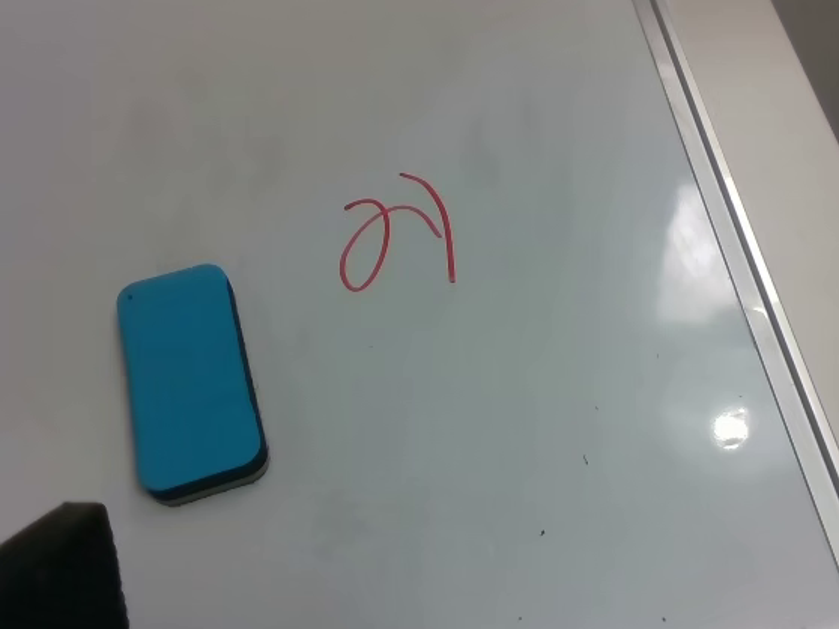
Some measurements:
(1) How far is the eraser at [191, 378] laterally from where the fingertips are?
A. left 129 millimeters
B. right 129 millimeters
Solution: A
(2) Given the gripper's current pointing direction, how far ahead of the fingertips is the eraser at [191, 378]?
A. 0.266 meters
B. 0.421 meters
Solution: A
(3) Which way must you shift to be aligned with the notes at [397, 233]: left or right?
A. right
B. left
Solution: B
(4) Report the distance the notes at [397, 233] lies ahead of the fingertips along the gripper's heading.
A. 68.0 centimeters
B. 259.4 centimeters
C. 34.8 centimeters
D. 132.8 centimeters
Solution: C
